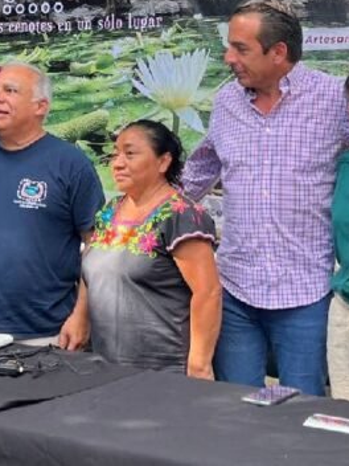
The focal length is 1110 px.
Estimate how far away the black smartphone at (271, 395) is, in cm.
228.3
